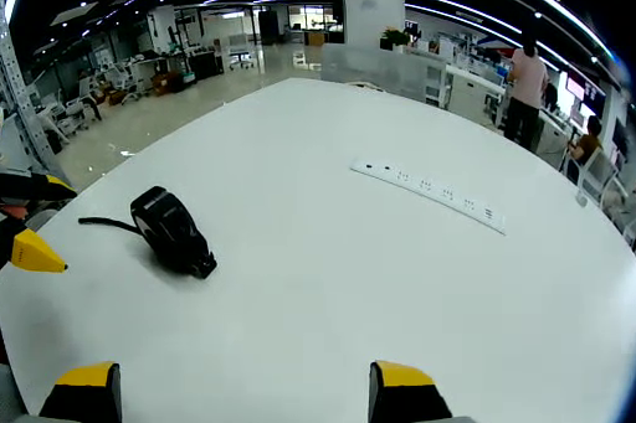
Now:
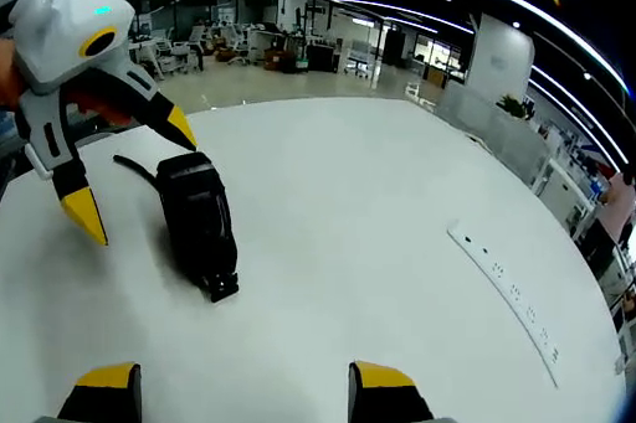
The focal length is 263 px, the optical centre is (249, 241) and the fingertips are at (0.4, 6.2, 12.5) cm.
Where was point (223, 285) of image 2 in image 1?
[206, 264]
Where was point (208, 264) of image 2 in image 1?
[191, 255]
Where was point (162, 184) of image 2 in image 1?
[140, 214]
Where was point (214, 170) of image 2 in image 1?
[170, 193]
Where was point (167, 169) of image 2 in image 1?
[139, 204]
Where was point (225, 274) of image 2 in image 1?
[204, 257]
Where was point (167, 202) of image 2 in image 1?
[150, 226]
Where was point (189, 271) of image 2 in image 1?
[180, 267]
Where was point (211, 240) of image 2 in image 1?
[185, 239]
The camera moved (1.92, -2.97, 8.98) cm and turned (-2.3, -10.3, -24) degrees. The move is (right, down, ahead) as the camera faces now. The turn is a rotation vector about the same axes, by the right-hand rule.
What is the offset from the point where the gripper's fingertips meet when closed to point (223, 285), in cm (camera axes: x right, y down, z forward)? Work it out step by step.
In image 1: (206, 264)
Lens distortion: small
Corrected for the turn = (206, 264) rotated by (2.3, 10.3, 24) degrees = (249, 244)
Disparity in y = 244 − 285 = -41 px
Pixels from centre = 244 − 241 = 3 px
Depth = (focal length × move down − pixels from centre × move ahead) / disparity = (263 × (-2.97) − 3 × 8.98) / (-41) = (-781.11 − 26.94) / (-41) = -808.05 / (-41) = 19.7 cm
Right of the camera = (x − centre x) × depth / focal length = (223 − 249) × 19.7 / 263 = -1.9 cm
Down from the camera = (y − centre y) × depth / focal length = (285 − 241) × 19.7 / 263 = 3.3 cm
From the fingertips = (right, down, depth) − fingertips = (-1.9, 3.3, 19.7) − (0.4, 6.2, 12.5) = (-2.3, -2.9, 7.2) cm
Between the fingers? no
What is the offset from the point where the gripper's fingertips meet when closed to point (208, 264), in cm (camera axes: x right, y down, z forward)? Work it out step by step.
In image 1: (191, 255)
Lens distortion: small
Corrected for the turn = (191, 255) rotated by (2.3, 10.3, 24) degrees = (239, 230)
Disparity in y = 230 − 264 = -34 px
Pixels from centre = 230 − 241 = -11 px
Depth = (focal length × move down − pixels from centre × move ahead) / disparity = (263 × (-2.97) − (-11) × 8.98) / (-34) = (-781.11 − (-98.78)) / (-34) = -682.33 / (-34) = 20.1 cm
Right of the camera = (x − centre x) × depth / focal length = (208 − 249) × 20.1 / 263 = -3.1 cm
Down from the camera = (y − centre y) × depth / focal length = (264 − 241) × 20.1 / 263 = 1.8 cm
From the fingertips = (right, down, depth) − fingertips = (-3.1, 1.8, 20.1) − (0.4, 6.2, 12.5) = (-3.5, -4.4, 7.6) cm
Between the fingers? no
